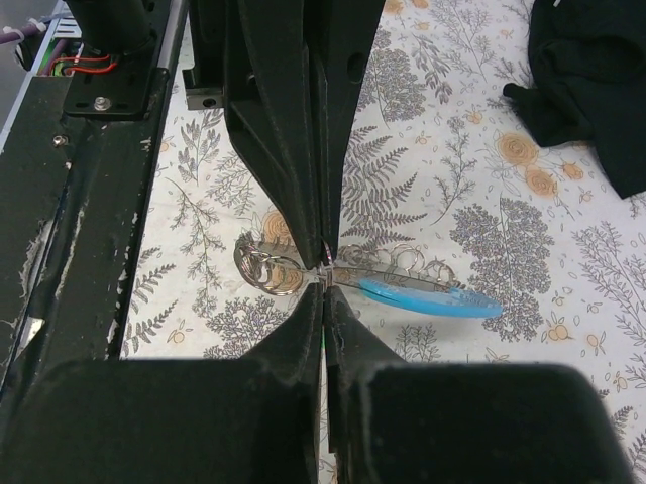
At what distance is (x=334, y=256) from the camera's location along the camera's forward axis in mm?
168

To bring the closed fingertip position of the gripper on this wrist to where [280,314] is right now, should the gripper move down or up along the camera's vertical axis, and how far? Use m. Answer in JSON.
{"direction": "down", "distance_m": 0.031}

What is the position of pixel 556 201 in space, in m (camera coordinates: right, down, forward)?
(0.207, -0.041, 0.353)

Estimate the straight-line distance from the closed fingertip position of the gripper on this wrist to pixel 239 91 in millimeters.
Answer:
89

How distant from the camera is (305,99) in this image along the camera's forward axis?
0.137 metres

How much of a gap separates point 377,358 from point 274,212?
0.258 meters

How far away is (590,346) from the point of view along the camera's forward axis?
29.5 cm

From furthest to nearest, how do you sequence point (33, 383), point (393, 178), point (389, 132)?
point (389, 132), point (393, 178), point (33, 383)

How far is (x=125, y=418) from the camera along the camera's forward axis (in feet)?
0.102

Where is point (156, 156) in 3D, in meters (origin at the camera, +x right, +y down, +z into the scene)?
(-0.149, -0.079, 0.345)

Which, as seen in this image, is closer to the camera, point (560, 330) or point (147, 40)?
point (560, 330)

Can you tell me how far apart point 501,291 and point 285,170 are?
0.228m

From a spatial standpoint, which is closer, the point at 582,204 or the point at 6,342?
the point at 6,342

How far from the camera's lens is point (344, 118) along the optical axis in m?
0.148

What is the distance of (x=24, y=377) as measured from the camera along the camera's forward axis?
0.256m

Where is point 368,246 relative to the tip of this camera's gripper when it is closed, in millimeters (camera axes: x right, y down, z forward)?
(35, -19, 169)

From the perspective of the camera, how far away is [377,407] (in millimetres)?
32

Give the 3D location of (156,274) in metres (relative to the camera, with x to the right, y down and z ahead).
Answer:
(-0.127, 0.021, 0.295)

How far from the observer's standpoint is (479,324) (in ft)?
0.972

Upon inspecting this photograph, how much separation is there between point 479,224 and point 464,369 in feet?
1.069

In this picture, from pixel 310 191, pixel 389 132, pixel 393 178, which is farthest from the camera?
pixel 389 132

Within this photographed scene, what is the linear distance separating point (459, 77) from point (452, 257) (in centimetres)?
21.6

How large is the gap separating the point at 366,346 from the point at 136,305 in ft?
0.804

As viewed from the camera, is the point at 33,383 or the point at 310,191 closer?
the point at 310,191

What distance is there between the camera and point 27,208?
307 millimetres

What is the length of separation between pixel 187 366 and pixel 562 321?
33.5 centimetres

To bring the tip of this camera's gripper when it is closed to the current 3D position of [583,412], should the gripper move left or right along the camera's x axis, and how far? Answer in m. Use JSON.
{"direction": "right", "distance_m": 0.021}
